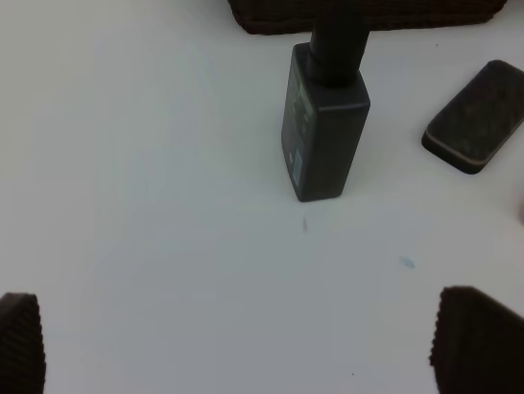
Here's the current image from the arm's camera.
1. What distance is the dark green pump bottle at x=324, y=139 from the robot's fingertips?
24.3 cm
